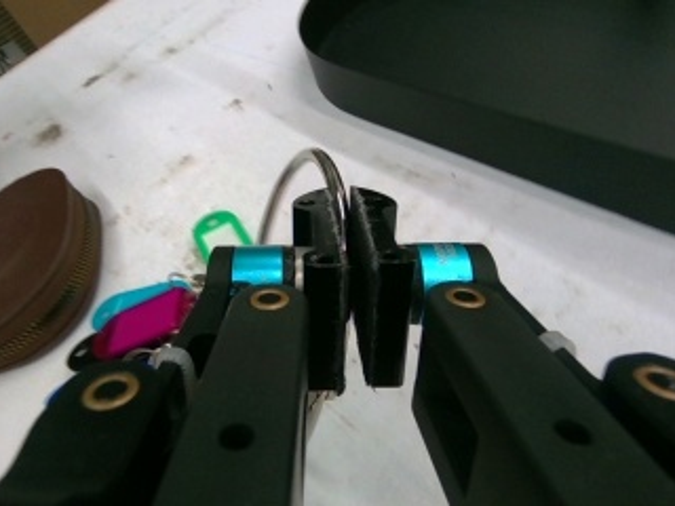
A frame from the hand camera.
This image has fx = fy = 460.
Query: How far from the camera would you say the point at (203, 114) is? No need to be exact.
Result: I'd estimate 28 cm.
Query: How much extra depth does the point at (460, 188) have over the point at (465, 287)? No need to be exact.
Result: Depth difference is 11 cm.
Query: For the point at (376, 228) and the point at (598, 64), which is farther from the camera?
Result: I'd go with the point at (598, 64).
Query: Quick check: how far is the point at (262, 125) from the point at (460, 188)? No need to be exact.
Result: Approximately 12 cm.
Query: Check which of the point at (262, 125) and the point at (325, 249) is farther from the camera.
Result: The point at (262, 125) is further away.
